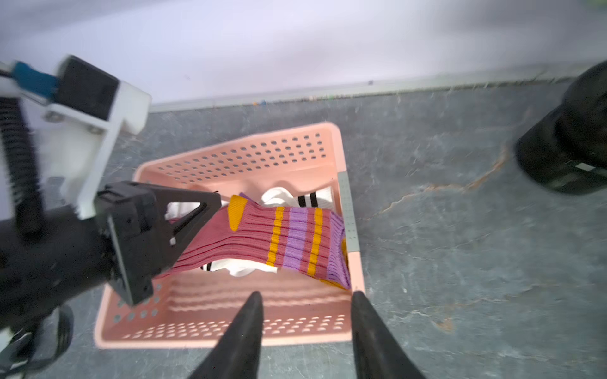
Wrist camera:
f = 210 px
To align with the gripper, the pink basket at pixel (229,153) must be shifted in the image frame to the right.
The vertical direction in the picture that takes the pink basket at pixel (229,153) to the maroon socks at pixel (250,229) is down.
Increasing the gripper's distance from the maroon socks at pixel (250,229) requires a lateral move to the right.
